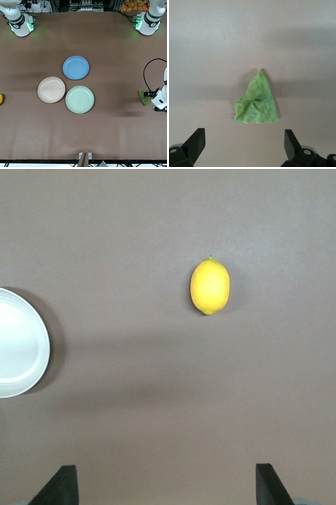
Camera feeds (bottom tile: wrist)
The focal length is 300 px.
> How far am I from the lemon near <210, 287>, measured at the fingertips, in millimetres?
Around 355 mm, I'd say.
